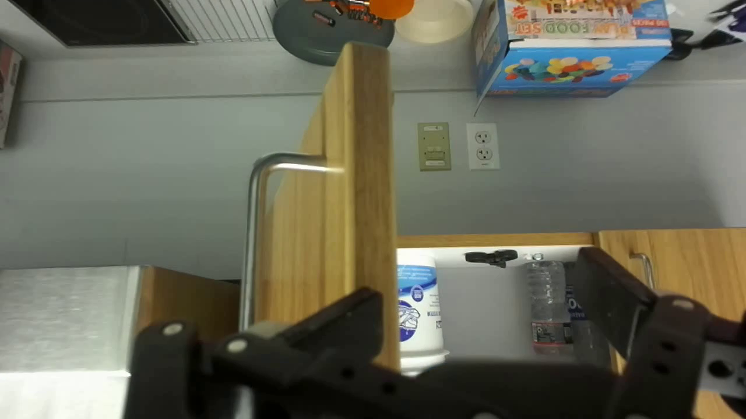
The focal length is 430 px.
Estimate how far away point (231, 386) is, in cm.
9.0
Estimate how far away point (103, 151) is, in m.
1.003
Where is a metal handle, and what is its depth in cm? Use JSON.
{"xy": [641, 256], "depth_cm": 54.1}
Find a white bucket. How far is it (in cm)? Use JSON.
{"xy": [421, 332], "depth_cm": 61.3}
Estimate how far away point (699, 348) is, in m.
0.091
